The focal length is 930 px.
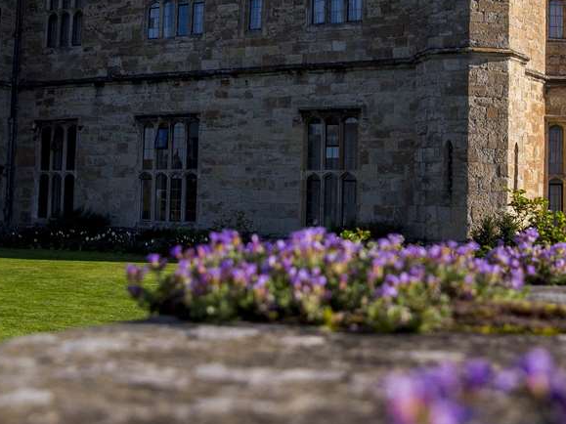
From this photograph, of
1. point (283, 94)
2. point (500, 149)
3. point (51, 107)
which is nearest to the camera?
point (500, 149)

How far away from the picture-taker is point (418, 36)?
55.5ft

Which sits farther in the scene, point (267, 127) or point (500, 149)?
point (267, 127)

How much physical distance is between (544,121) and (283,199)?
5330 millimetres

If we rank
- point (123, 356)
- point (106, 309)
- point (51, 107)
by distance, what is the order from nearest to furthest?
point (123, 356) → point (106, 309) → point (51, 107)

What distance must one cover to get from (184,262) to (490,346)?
153cm

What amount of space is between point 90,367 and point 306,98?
15949 mm

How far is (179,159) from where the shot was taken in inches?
800

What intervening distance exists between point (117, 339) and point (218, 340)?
0.34 metres

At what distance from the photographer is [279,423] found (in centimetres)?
210

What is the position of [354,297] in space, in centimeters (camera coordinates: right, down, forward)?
(29, 34, 382)

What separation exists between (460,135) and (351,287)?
1221cm

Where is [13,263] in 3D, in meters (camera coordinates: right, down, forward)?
(-4.84, 0.88, 17.27)

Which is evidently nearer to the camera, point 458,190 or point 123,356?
point 123,356

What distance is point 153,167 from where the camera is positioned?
2066cm

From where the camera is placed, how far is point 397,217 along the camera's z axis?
1732cm

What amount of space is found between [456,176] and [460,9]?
292 cm

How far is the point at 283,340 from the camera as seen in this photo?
328 centimetres

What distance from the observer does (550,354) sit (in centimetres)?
284

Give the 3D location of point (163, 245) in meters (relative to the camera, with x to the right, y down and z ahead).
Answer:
(-2.43, 0.65, 19.53)

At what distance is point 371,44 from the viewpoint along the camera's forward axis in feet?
58.1

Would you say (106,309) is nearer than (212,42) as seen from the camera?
Yes

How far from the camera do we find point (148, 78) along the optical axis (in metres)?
20.6
